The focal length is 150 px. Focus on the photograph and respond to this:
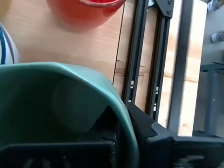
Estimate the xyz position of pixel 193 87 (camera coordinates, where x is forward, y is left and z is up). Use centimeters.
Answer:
(35.2, -18.6, -0.9)

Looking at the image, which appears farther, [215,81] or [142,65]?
[215,81]

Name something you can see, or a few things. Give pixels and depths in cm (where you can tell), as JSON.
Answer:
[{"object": "red mug", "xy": [87, 11]}, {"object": "frame rail", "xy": [134, 66], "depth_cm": 28.1}]

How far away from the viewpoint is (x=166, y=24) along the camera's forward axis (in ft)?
1.009

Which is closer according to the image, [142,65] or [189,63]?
[142,65]

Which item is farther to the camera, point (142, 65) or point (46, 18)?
point (142, 65)

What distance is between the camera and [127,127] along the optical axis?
6.9 centimetres

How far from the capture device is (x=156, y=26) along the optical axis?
0.314 meters

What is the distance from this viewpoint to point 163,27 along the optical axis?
0.303 metres

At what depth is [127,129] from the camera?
0.068 m

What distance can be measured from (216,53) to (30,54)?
1846 mm

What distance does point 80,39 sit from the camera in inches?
8.65

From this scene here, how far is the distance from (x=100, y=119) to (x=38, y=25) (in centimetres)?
18.3

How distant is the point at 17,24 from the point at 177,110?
328mm

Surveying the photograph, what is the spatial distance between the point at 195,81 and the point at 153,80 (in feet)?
0.405

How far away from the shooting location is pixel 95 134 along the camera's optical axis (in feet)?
0.206

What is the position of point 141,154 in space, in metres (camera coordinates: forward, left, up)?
(0.063, -0.012, -0.029)

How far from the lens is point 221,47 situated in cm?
160.8
